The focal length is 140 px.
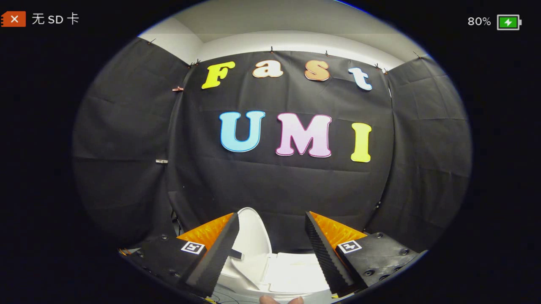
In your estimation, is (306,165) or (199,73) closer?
(306,165)

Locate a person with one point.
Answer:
(268, 300)

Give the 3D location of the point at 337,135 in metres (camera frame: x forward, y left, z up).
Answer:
(0.838, -0.417, 0.166)

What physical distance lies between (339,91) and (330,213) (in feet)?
3.318

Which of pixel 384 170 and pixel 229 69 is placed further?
pixel 229 69

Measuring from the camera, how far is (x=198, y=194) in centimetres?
92.6

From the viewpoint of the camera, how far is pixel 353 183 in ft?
2.698

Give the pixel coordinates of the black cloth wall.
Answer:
(127,169)

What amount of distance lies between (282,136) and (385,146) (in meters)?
0.785

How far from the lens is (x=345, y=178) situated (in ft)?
2.717

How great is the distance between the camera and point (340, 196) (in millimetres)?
832

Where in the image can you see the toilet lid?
(252,236)

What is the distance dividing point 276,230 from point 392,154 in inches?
43.35

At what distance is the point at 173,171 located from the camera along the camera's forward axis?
2.969ft

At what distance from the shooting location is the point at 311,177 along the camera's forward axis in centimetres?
85.1

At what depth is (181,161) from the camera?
921 millimetres

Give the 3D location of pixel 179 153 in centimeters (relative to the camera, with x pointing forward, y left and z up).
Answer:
(92.1, 75.1, 4.2)

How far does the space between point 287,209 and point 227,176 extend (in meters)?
0.480

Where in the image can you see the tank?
(296,270)

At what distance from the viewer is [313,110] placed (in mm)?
860

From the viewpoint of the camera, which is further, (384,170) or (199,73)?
(199,73)
